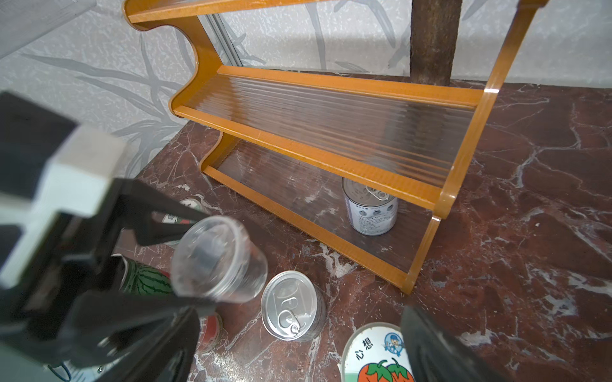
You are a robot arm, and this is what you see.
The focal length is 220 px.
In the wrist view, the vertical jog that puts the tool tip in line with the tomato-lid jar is 0.129 metres down.
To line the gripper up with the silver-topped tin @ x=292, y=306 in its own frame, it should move 0.010 metres left and 0.153 metres down.
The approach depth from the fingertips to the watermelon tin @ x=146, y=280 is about 0.173 metres.
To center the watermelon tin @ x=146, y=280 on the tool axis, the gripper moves 0.235 metres left and 0.171 metres down.
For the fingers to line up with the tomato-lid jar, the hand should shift 0.069 metres right.
